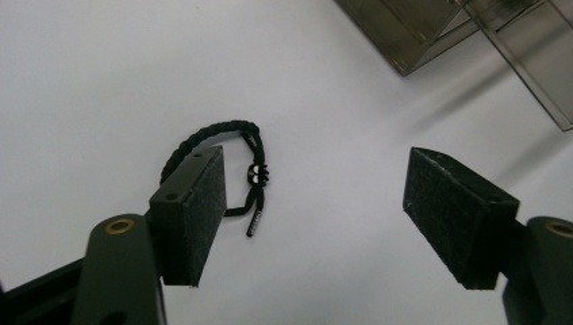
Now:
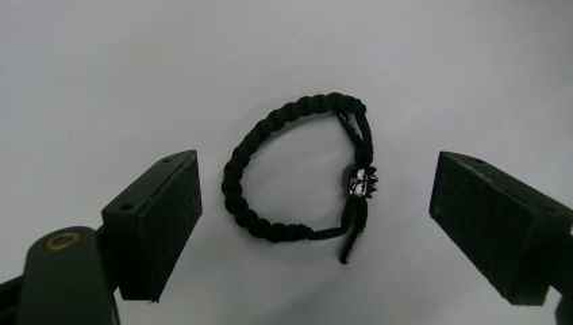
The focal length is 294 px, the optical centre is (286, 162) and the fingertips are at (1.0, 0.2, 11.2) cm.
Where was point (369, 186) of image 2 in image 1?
[262, 176]
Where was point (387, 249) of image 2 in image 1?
[282, 226]
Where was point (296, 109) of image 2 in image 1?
[209, 131]
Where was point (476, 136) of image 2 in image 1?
[334, 144]
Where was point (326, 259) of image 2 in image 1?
[237, 234]
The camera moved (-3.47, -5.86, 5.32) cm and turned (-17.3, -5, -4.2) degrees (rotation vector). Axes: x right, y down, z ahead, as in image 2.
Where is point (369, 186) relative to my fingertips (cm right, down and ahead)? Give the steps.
Same point in image 1: (262, 176)
Lens distortion: small
With the camera's turn undone = (262, 176) rotated by (17.3, 5, 4.2) degrees = (290, 85)
Parallax in y = 85 - 186 = -101 px
Pixels from centre = 85 - 162 = -77 px
Depth = (focal length × move down - pixels from centre × move ahead) / parallax = (294 × (-5.86) - (-77) × 5.32) / (-101) = (-1722.84 - (-409.64)) / (-101) = -1313.2 / (-101) = 13.0 cm
Right of the camera = (x - centre x) × depth / focal length = (369 - 286) × 13.0 / 294 = 3.7 cm
Down from the camera = (y - centre y) × depth / focal length = (186 - 162) × 13.0 / 294 = 1.1 cm
From the fingertips = (right, down, depth) - fingertips = (3.7, 1.1, 13.0) - (1.0, 0.2, 11.2) = (2.7, 0.9, 1.8) cm
Between the fingers? no
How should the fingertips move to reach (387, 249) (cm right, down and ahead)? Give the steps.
Same point in image 1: (282, 226)
Lens distortion: small
With the camera's turn undone = (282, 226) rotated by (17.3, 5, 4.2) degrees = (306, 137)
Parallax in y = 137 - 249 = -112 px
Pixels from centre = 137 - 162 = -25 px
Depth = (focal length × move down - pixels from centre × move ahead) / parallax = (294 × (-5.86) - (-25) × 5.32) / (-112) = (-1722.84 - (-133)) / (-112) = -1589.84 / (-112) = 14.2 cm
Right of the camera = (x - centre x) × depth / focal length = (387 - 286) × 14.2 / 294 = 4.9 cm
Down from the camera = (y - centre y) × depth / focal length = (249 - 162) × 14.2 / 294 = 4.2 cm
From the fingertips = (right, down, depth) - fingertips = (4.9, 4.2, 14.2) - (1.0, 0.2, 11.2) = (3.9, 4.0, 3.0) cm
Between the fingers? no
